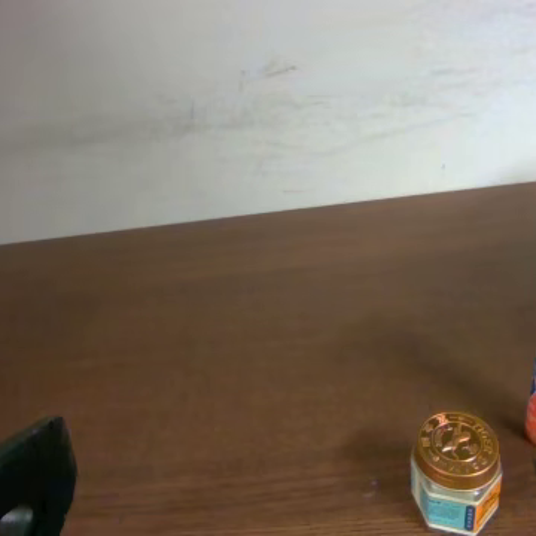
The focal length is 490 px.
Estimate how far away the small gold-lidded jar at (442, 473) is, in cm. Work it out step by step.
True span: about 4.1 cm
Edge pixels: (411, 473), (501, 473)
Apparent span = 501 - 411 = 90 px
Depth = focal length * true span / apparent span = 490 * 4.1 / 90 = 22.3 cm
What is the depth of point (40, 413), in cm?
36.1
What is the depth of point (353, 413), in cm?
32.1
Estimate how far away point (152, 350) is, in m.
0.412
